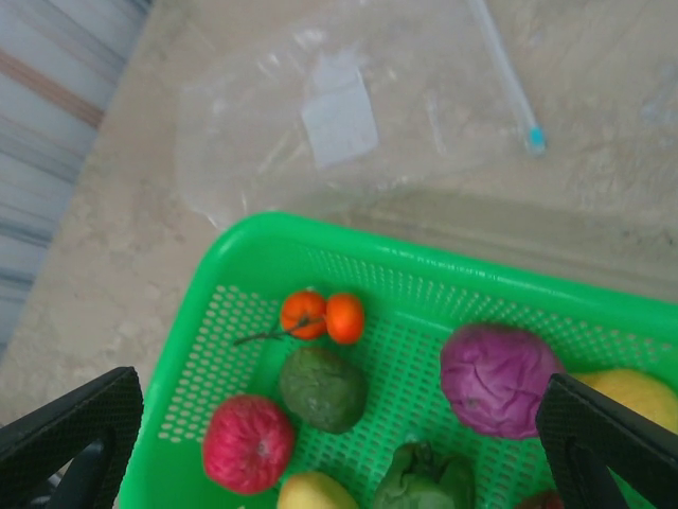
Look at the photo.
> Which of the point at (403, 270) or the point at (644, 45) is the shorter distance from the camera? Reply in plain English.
In the depth comparison of the point at (403, 270) and the point at (644, 45), the closer one is the point at (403, 270).
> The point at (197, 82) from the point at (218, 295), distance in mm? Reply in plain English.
The real-world distance between the point at (197, 82) and the point at (218, 295) is approximately 376 mm.
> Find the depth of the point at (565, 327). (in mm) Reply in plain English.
In this image, the depth of the point at (565, 327) is roughly 236 mm.
